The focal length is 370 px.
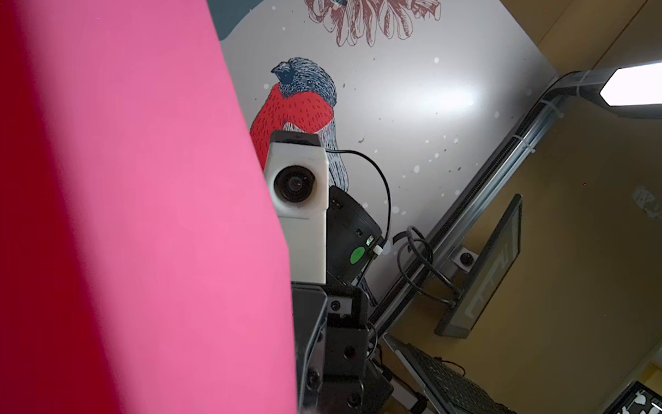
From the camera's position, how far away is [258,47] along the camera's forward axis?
0.606 m

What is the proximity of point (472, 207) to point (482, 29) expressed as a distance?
0.949 ft

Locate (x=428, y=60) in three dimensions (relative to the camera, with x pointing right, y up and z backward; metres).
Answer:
(0.165, 0.236, -0.675)

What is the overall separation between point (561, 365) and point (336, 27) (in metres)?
0.880

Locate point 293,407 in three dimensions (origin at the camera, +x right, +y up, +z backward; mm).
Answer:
(-8, -36, -69)

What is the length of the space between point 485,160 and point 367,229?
52.5cm

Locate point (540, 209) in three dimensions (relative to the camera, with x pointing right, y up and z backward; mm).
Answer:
(435, -8, -823)

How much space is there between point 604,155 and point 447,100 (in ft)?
1.294

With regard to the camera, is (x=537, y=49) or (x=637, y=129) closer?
(x=537, y=49)

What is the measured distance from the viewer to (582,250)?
0.869 m

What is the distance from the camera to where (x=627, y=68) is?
58.2cm

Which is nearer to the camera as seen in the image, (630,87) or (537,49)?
(630,87)

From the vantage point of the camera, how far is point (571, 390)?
36.98 inches

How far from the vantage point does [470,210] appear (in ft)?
2.348

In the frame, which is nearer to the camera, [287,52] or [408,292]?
[287,52]

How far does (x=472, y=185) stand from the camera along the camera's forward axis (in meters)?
0.736

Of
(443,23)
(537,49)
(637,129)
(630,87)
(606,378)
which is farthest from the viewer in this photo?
(606,378)

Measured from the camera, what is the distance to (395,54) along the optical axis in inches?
25.99

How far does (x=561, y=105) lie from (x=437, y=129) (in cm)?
22.1

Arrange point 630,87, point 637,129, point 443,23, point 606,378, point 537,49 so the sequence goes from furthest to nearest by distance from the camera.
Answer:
point 606,378
point 637,129
point 537,49
point 443,23
point 630,87

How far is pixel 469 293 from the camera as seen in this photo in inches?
21.89

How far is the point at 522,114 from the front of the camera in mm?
733

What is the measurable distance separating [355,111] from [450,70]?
18.2 centimetres
